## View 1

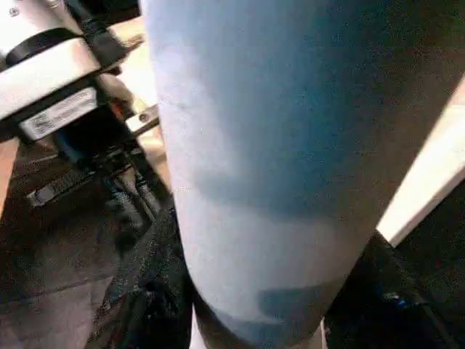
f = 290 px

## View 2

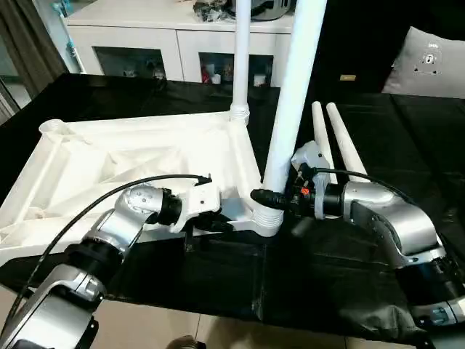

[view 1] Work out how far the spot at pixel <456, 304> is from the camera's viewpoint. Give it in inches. Depth: 8.5 in.
